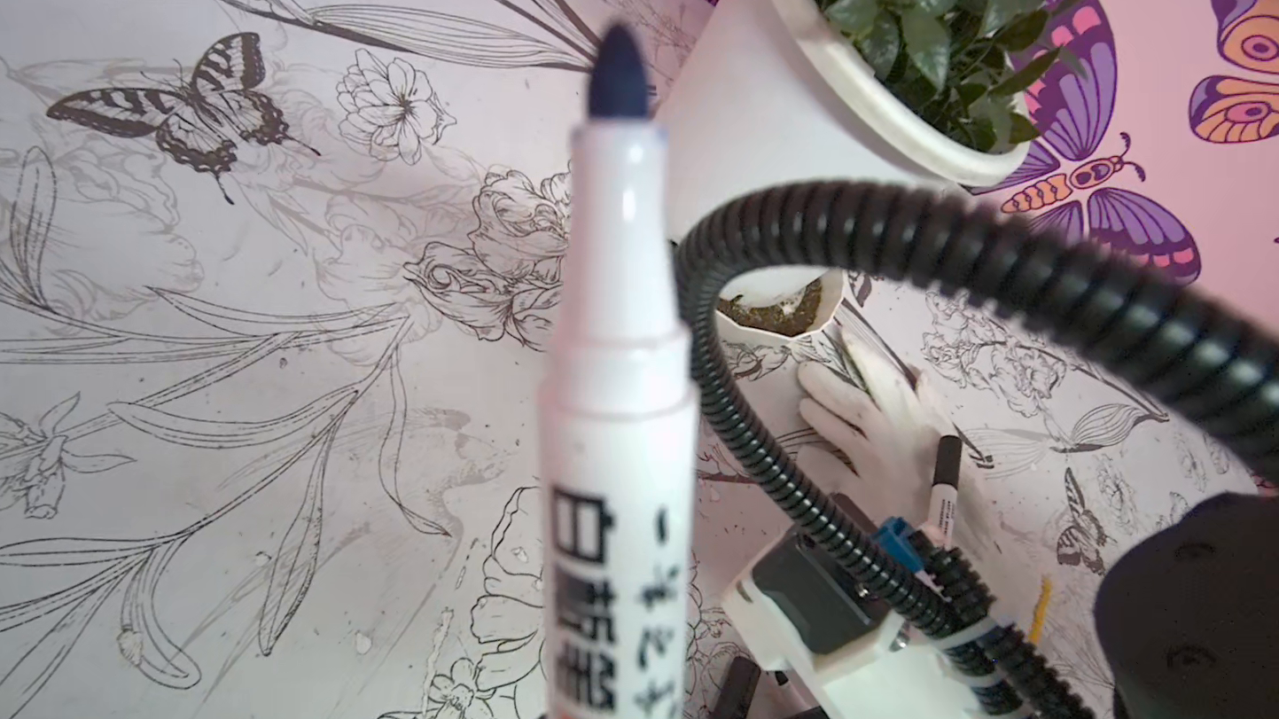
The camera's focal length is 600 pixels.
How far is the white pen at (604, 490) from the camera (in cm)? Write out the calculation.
Physical size ~ 1.2 cm
Endpoints: (547, 490), (693, 490)
Apparent size = 693 - 547 = 146 px
Depth = focal length * physical size / apparent size = 600 * 1.2 / 146 = 4.9 cm
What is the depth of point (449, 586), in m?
0.232
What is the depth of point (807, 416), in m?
0.348
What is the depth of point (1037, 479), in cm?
45.0
